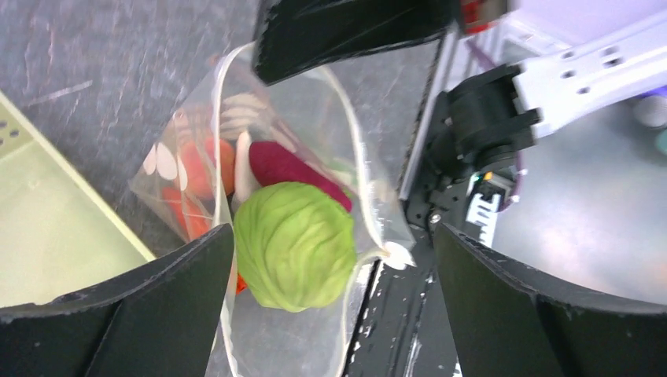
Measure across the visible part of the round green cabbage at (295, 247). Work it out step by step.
Real size ≈ 8.9 cm
Edge pixels: (290, 182), (300, 311)
Size in pixels = √((300 − 290)² + (311 − 182)²) = 129 px
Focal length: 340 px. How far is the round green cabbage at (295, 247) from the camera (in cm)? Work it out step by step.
Depth = focal length × real size ÷ size in pixels = 340 × 8.9 ÷ 129 = 23.5 cm
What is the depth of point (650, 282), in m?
0.45
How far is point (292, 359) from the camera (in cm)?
33.6
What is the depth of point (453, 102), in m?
0.33
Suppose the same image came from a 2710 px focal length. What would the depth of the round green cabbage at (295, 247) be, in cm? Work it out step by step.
Depth = focal length × real size ÷ size in pixels = 2710 × 8.9 ÷ 129 = 187.0 cm
